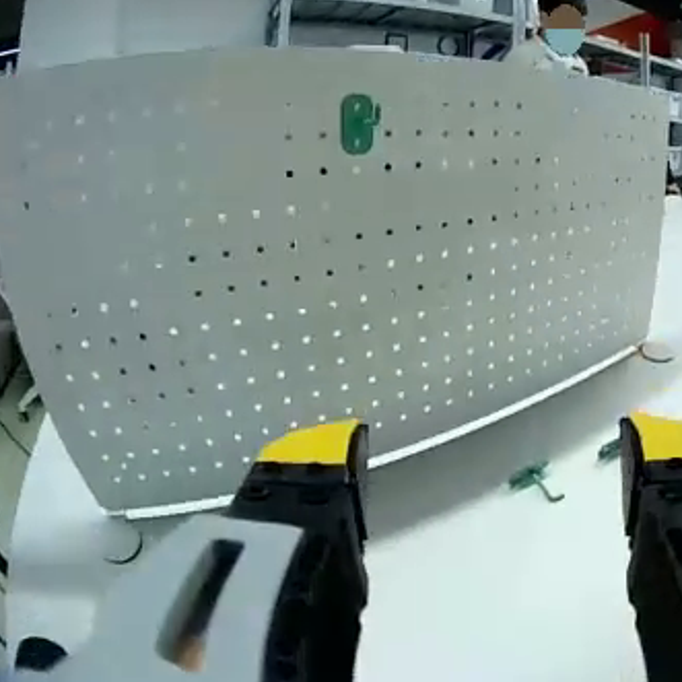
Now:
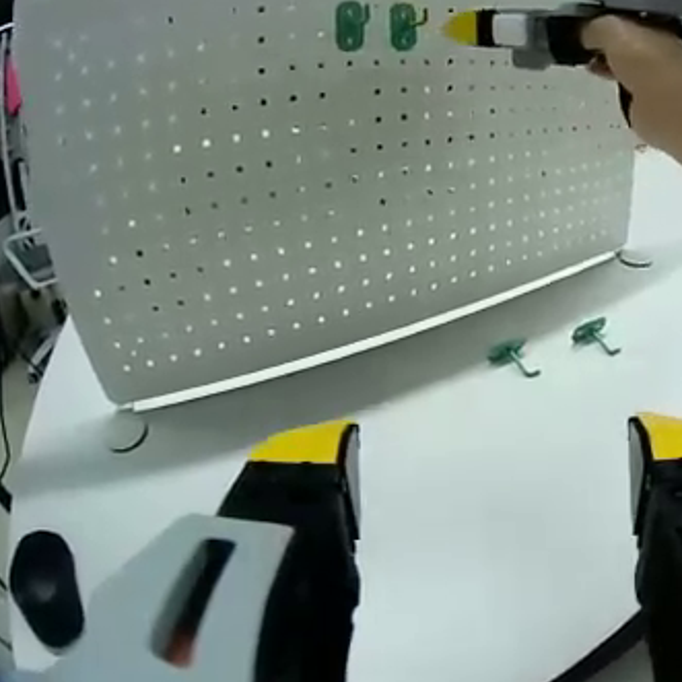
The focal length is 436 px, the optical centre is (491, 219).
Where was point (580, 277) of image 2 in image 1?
[603, 377]
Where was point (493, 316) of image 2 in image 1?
[514, 429]
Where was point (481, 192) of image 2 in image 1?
[502, 302]
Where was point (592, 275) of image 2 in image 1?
[615, 374]
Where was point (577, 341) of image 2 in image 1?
[603, 457]
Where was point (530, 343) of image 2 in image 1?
[553, 462]
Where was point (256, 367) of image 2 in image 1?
hidden
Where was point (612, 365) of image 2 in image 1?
hidden
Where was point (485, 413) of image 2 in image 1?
[507, 544]
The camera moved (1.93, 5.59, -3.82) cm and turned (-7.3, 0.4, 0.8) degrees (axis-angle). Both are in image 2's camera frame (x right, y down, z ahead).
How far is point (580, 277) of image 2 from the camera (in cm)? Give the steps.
Same point in image 1: (603, 377)
Lens distortion: too large to triangulate
Depth ≈ 59.0 cm
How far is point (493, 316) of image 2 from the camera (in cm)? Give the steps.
Same point in image 1: (514, 429)
Lens distortion: too large to triangulate
Depth ≈ 49.4 cm
